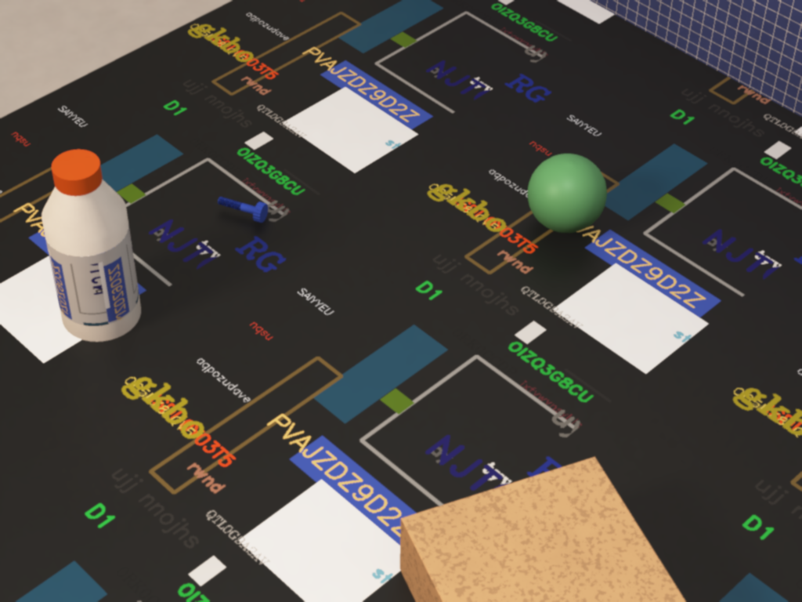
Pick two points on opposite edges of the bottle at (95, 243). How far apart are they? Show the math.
True size: about 5.3 cm
Opposite edges: (49, 253), (130, 237)
Size in the image = sqrt((130 - 49)^2 + (253 - 237)^2) = 83 px
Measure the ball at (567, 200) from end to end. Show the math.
True size: about 5.5 cm
Opposite edges: (567, 154), (567, 232)
Size in the image = 232 - 154 = 78 px
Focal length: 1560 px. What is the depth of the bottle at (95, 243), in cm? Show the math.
Distance from the camera = focal length * true size / size in the image = 1560 * 5.3 / 83 = 99.6 cm
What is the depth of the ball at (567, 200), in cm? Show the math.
Distance from the camera = focal length * true size / size in the image = 1560 * 5.5 / 78 = 110.0 cm
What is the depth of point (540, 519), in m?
0.891
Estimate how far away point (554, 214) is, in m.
1.104
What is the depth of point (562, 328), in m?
1.069
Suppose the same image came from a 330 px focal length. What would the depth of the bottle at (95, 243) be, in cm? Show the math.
Distance from the camera = focal length * true size / size in the image = 330 * 5.3 / 83 = 21.1 cm
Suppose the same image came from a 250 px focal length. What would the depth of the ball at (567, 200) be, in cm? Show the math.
Distance from the camera = focal length * true size / size in the image = 250 * 5.5 / 78 = 17.6 cm
